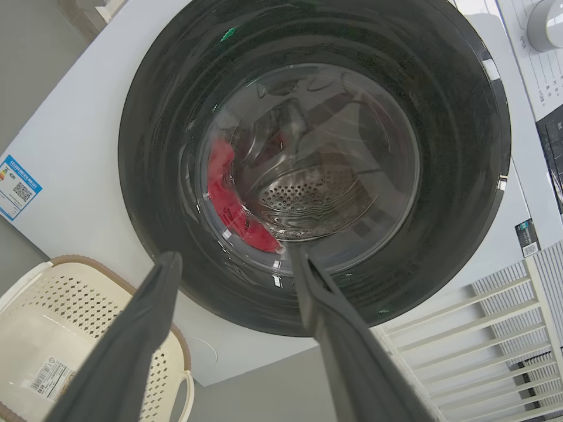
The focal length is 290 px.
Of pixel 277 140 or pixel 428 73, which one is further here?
pixel 277 140

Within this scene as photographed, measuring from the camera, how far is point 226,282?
0.430 metres

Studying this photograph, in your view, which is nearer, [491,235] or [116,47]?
[116,47]

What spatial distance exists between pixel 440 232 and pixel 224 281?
0.296 m

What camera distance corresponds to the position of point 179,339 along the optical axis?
467 mm

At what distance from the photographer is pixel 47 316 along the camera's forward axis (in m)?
0.413

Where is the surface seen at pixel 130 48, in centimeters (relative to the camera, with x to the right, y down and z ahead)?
(-17.0, -18.4, 29.9)

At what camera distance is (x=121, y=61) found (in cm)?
30.5

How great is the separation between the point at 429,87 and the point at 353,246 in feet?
0.727

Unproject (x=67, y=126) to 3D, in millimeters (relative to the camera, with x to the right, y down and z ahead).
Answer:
(-281, -112, 342)

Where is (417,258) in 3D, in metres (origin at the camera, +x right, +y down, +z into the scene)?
(0.175, 0.062, 0.404)

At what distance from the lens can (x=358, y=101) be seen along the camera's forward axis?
1.208ft

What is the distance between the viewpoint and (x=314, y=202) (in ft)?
1.498

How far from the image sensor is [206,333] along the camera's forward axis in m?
0.534

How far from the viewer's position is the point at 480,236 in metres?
0.370

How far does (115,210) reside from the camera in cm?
40.3

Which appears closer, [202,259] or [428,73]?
[428,73]

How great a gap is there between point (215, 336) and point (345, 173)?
0.376 metres

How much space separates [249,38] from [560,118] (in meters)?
0.375

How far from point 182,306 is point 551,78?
23.35 inches

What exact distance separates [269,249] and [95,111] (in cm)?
31.4
